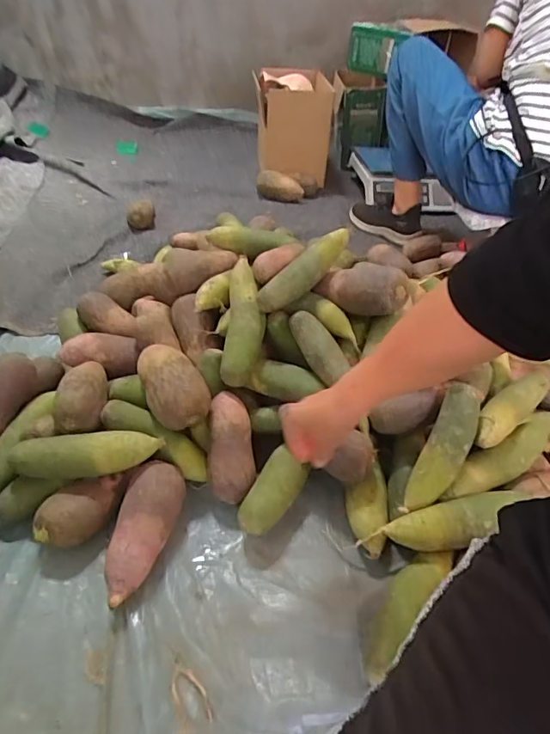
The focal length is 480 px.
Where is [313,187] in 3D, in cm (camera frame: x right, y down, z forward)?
(12.6, -59.1, 157.5)

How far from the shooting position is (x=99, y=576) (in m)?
0.632

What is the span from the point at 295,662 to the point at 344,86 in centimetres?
170.4

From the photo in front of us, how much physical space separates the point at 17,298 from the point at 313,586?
87.7 cm

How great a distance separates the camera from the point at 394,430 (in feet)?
2.362

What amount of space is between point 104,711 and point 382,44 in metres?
1.959

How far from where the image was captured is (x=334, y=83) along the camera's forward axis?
1714 millimetres

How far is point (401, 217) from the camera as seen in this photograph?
1.357 meters

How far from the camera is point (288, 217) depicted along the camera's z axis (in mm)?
1500

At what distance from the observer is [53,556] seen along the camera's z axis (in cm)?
64.2

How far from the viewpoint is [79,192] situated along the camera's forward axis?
1.521m

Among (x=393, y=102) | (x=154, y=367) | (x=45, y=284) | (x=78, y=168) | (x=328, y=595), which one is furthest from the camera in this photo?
(x=78, y=168)

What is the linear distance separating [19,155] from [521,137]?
159.7 centimetres

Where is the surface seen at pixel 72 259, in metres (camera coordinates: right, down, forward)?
(-0.501, -0.267, 1.182)

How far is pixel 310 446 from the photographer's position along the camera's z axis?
0.534 metres

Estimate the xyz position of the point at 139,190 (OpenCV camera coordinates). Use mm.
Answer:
(-451, -589, 1593)

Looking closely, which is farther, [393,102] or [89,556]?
[393,102]

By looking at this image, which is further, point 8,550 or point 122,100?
point 122,100

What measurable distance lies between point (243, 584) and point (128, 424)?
27.5 centimetres

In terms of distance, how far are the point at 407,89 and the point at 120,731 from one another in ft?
4.299

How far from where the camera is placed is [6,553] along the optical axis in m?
0.644

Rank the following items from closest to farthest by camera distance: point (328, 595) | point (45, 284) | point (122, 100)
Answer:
point (328, 595) < point (45, 284) < point (122, 100)
